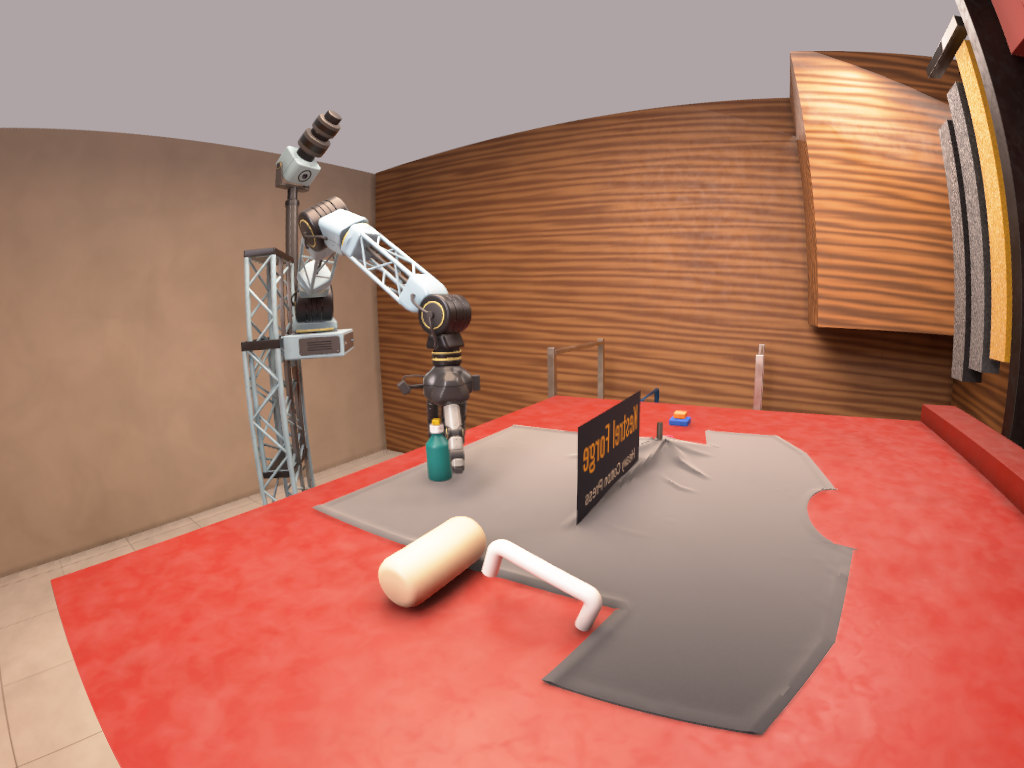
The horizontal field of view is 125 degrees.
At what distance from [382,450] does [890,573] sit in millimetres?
3713

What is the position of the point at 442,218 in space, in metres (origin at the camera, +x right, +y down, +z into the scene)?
(-0.494, -1.178, 3.184)

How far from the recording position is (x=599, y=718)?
34.2cm

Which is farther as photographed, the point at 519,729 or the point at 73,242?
the point at 73,242

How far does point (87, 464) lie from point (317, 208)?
2142 millimetres

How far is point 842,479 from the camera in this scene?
0.823m

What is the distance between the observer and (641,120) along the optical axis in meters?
2.364

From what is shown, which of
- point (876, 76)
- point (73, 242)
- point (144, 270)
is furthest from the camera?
point (144, 270)

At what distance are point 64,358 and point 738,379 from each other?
3613 mm

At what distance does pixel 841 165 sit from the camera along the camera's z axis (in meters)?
1.469

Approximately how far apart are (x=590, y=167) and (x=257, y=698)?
9.320 feet

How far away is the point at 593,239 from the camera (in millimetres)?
2648

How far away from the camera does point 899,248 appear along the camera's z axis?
4.603 feet

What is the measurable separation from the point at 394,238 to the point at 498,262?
98.9cm

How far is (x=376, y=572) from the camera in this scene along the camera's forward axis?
60.7 centimetres

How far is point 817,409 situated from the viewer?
6.979ft

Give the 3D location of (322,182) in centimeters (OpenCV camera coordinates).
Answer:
(-139.6, -148.5, 305.8)

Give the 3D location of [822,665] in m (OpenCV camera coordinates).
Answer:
(0.321, 0.291, 0.350)

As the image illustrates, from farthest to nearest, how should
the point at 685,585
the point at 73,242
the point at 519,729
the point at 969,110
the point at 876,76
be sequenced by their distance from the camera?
the point at 73,242
the point at 876,76
the point at 969,110
the point at 685,585
the point at 519,729

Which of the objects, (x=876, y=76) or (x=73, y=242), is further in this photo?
(x=73, y=242)

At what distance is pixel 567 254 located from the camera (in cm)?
274.9

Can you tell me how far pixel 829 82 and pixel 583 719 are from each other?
2.315 metres

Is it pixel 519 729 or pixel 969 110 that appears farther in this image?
pixel 969 110
